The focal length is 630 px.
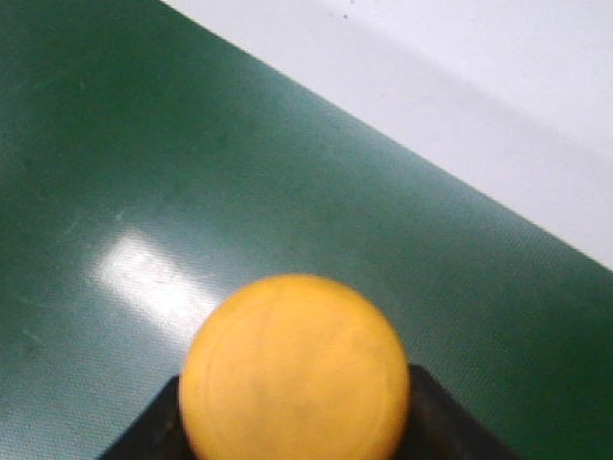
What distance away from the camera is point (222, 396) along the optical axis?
98mm

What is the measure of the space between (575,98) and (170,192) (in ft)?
0.60

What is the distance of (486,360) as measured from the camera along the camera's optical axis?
0.18 meters

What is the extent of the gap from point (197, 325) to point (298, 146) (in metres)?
0.07

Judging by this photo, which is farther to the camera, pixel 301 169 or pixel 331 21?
pixel 331 21

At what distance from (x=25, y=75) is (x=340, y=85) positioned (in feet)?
0.44

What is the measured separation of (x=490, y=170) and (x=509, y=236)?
9.1 centimetres

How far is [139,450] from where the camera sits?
0.284 ft

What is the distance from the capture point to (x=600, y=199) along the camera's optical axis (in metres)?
0.27

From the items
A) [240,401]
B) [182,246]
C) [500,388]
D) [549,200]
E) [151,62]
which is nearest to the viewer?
[240,401]

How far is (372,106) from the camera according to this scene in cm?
28.7

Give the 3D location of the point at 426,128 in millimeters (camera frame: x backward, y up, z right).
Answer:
(-282, 45, 53)

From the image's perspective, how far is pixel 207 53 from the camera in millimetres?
219

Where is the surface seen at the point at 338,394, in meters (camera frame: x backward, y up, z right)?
(-0.097, -0.025, 0.005)

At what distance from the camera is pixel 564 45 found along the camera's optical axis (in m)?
0.29

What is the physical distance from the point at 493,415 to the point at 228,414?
0.10 meters

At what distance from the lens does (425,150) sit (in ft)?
0.91

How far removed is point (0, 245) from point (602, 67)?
25.4 cm

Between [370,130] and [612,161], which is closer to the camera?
[370,130]

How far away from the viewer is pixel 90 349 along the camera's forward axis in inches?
7.33

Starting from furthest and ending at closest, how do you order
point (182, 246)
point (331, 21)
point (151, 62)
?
point (331, 21) → point (151, 62) → point (182, 246)

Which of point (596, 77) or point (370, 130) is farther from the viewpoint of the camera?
point (596, 77)

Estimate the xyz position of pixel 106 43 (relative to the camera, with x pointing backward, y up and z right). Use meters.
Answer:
(-0.224, 0.065, -0.070)
